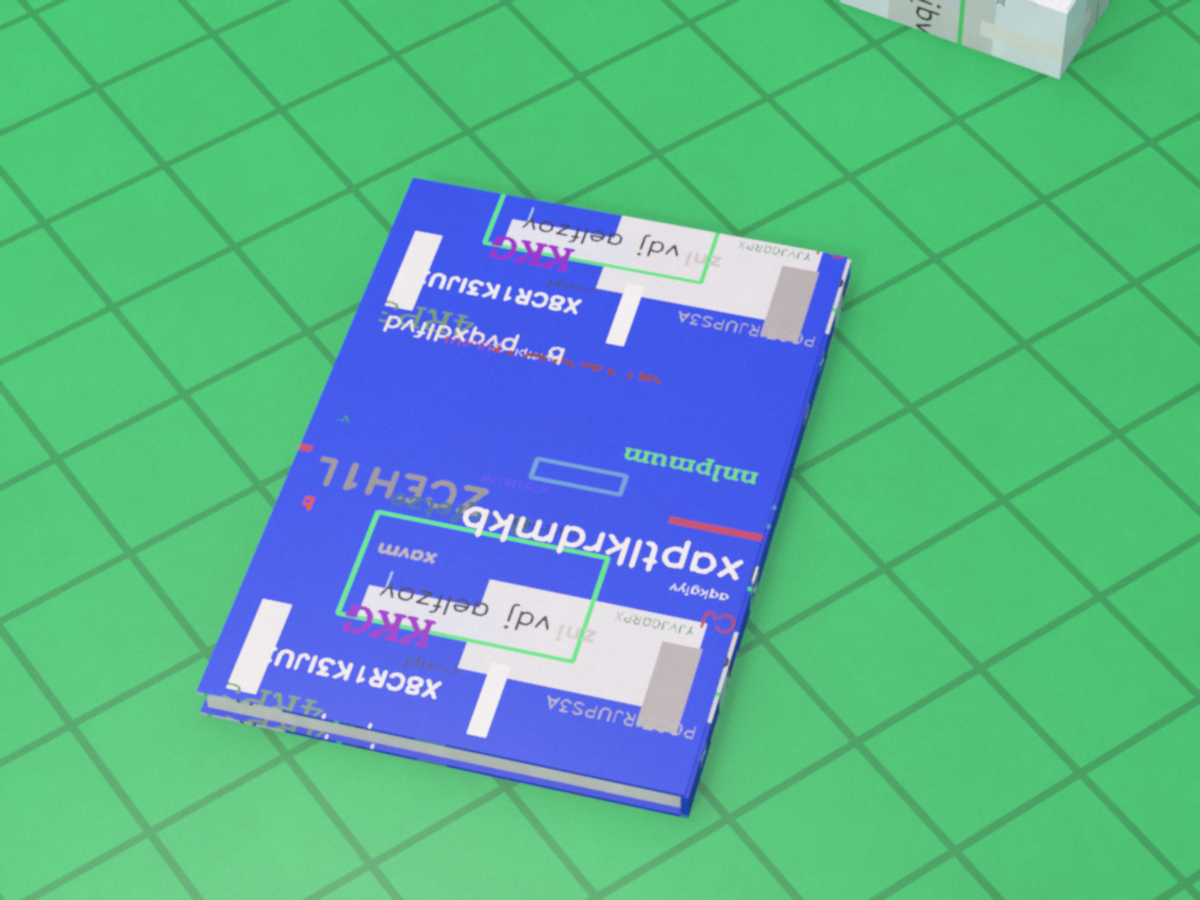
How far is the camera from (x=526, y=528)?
0.906 metres

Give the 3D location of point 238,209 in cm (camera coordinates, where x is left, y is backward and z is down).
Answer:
(10.4, -99.6, -6.9)

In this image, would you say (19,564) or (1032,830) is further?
(19,564)

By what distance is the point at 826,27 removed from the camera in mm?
1041

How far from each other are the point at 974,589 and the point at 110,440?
23.8cm

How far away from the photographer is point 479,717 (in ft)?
2.844

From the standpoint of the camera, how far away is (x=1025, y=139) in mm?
1009

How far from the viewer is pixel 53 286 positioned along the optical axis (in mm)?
977

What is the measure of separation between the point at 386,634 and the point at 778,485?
113 millimetres

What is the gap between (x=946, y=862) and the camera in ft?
2.784

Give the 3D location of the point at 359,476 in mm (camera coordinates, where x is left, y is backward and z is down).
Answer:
(64, -918, 7)

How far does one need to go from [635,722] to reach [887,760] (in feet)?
0.211

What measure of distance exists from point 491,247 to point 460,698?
0.512 feet

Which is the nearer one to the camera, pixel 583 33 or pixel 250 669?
pixel 250 669

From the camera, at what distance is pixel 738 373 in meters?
0.939

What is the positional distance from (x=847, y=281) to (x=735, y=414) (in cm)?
6.3

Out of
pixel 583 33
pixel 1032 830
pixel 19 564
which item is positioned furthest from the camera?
pixel 583 33

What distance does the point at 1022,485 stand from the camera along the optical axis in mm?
925

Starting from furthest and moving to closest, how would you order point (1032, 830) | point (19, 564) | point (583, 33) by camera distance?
point (583, 33), point (19, 564), point (1032, 830)

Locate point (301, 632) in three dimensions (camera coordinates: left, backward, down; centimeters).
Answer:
(7.7, -88.5, 4.7)

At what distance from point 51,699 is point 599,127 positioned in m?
0.249

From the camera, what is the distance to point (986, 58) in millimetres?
1031
